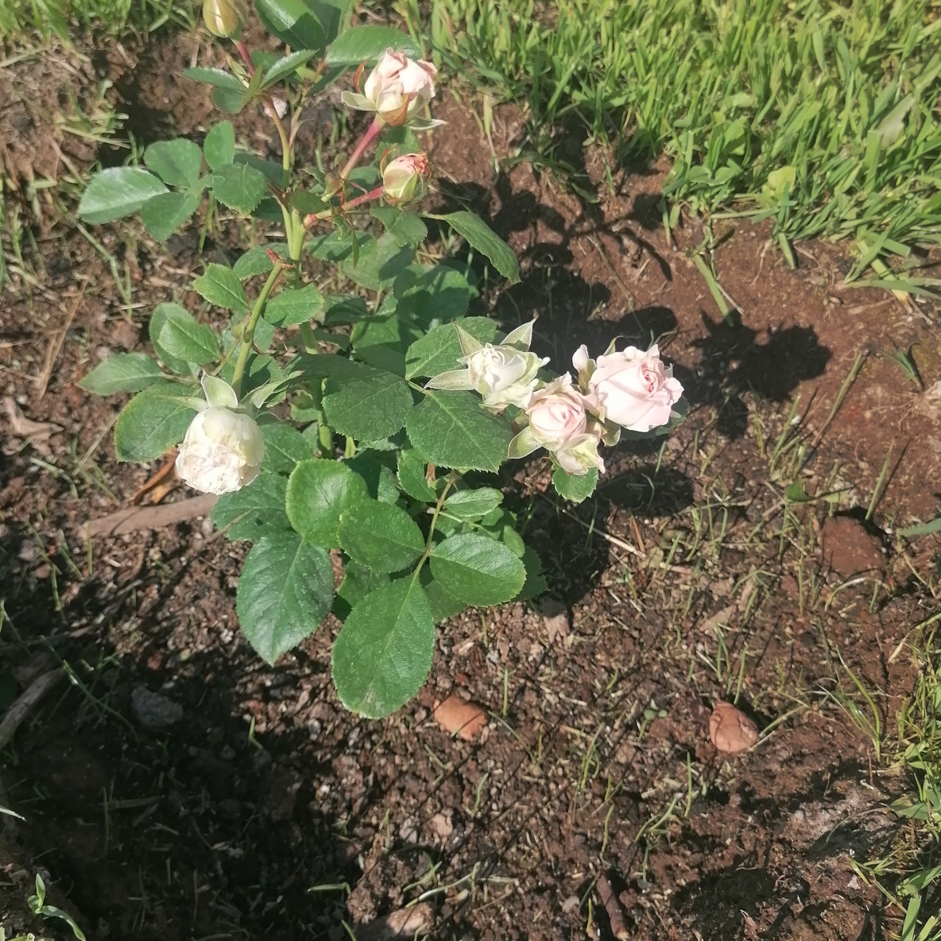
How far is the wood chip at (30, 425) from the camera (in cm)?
78.0
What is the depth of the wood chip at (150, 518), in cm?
75.8
